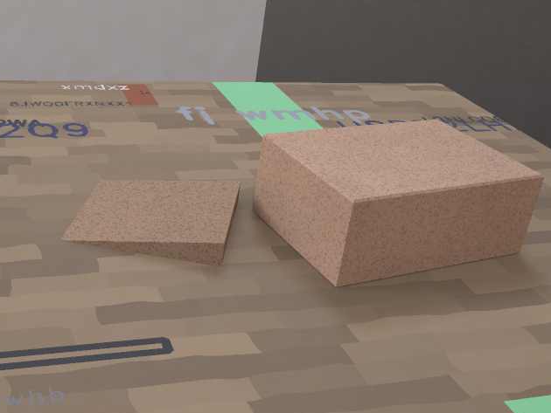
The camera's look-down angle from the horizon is 26 degrees.
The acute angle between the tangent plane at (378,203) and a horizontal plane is 88 degrees.
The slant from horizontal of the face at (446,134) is 0 degrees.
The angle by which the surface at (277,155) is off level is 90 degrees.
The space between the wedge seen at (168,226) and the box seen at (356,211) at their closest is 0.006 metres.
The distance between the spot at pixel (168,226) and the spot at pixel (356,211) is 0.068 metres.
